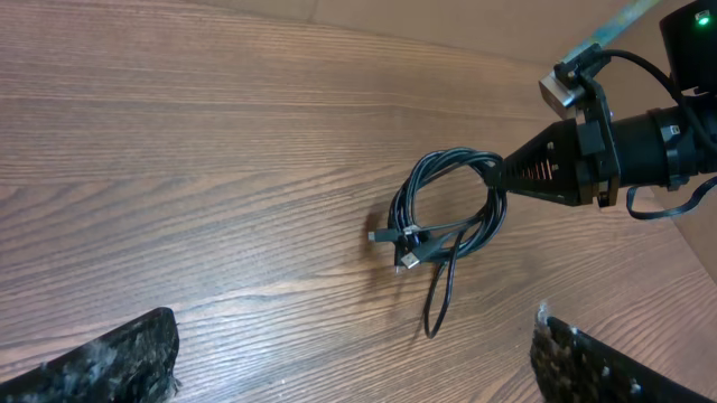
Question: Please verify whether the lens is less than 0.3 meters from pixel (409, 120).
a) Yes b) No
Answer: b) No

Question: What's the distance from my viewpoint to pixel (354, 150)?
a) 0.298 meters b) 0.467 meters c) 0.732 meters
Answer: b) 0.467 meters

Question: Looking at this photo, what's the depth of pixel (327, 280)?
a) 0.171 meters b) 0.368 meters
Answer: b) 0.368 meters

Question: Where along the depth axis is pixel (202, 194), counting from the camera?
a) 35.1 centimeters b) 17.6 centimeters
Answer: a) 35.1 centimeters

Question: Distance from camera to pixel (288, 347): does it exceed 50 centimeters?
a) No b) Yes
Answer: a) No

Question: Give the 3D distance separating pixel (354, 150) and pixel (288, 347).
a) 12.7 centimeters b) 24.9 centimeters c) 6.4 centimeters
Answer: b) 24.9 centimeters

